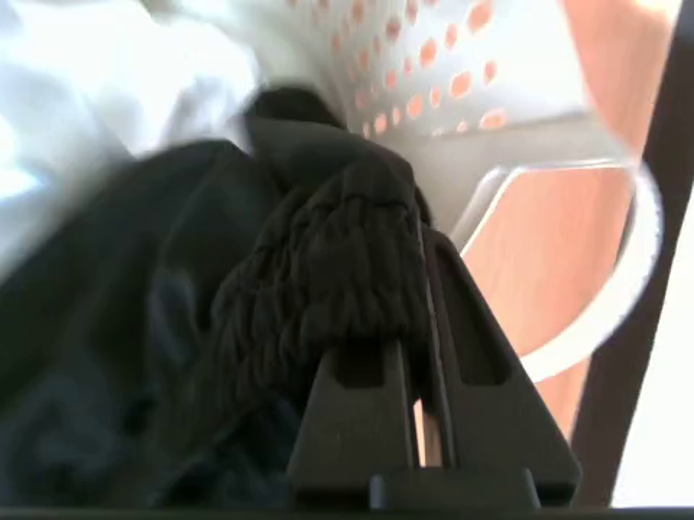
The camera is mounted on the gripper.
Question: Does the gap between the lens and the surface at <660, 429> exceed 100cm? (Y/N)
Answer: N.

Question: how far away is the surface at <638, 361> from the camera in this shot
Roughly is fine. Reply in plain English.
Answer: Its depth is about 59cm.

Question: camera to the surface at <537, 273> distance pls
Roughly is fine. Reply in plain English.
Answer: 63cm from the camera.

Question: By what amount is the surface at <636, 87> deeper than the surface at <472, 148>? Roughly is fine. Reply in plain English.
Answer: The surface at <636, 87> is farther by 31cm.

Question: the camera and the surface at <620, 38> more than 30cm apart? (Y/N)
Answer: Y.

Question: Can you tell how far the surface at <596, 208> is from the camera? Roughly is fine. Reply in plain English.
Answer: I'd estimate 64cm.

